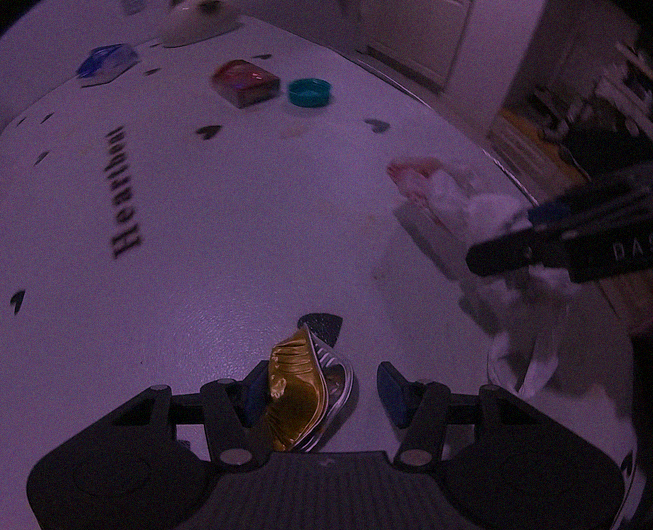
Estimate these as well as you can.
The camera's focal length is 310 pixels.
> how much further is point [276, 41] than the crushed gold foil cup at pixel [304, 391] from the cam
25.8 cm
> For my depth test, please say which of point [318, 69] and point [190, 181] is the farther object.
point [318, 69]
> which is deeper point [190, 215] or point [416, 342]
point [190, 215]
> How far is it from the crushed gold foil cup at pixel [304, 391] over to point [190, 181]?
19.7 cm
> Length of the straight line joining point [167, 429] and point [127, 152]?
30.6 cm
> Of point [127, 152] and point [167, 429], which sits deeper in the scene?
point [127, 152]
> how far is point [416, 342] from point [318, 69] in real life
38.1 cm
